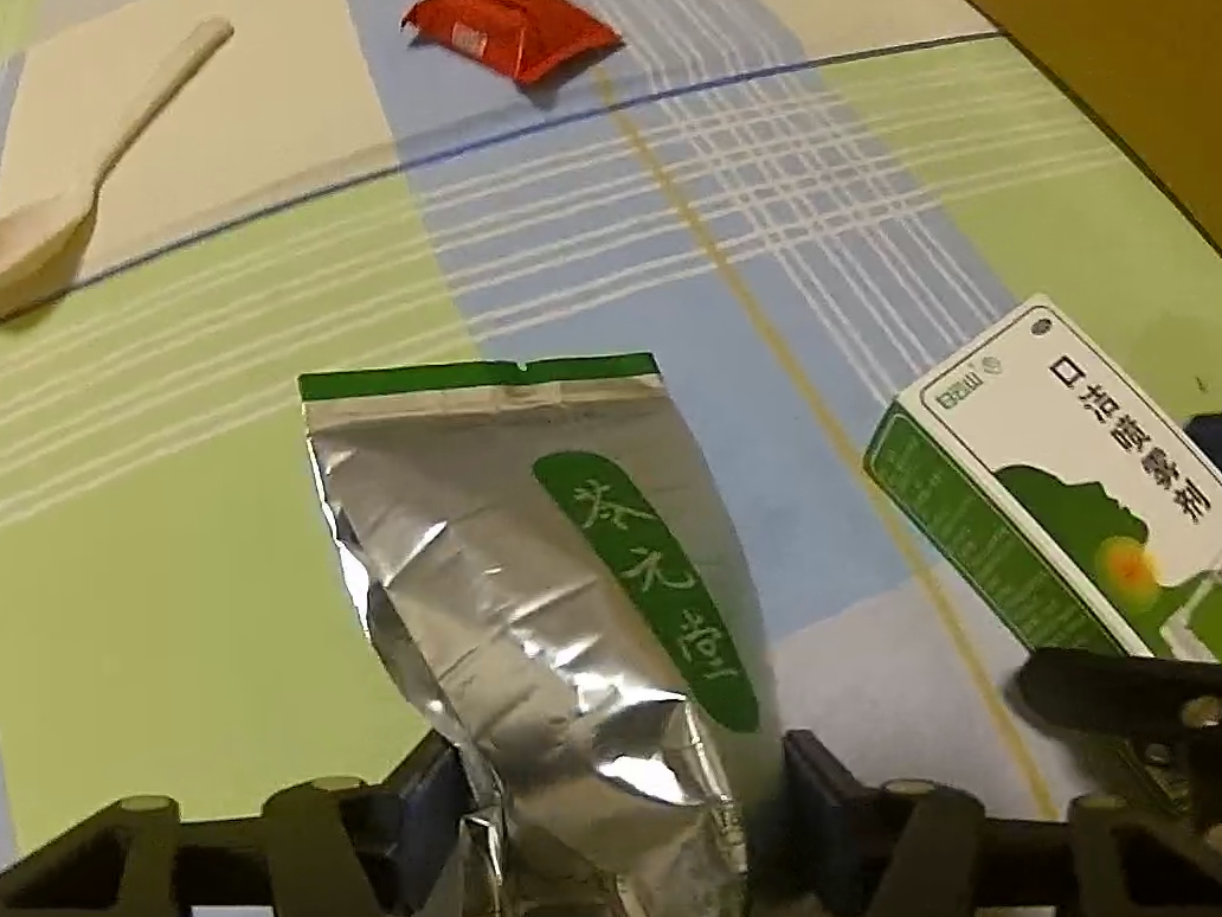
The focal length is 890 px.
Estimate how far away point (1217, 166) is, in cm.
22.9
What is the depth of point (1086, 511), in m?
0.167
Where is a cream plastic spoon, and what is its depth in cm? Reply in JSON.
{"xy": [12, 248], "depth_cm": 21.5}
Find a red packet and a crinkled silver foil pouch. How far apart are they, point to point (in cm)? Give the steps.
Red packet: at (505, 18), depth ≈ 25.1 cm
Crinkled silver foil pouch: at (538, 547), depth ≈ 13.7 cm
Difference across the image ≈ 17.2 cm
Depth difference = 25.1 − 13.7 = 11.4 cm
Distance = √(difference across the image² + depth difference²) = √(17.2² + 11.4²) = 20.6 cm
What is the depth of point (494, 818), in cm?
12.9
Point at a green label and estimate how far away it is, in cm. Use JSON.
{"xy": [590, 488], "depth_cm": 14.9}
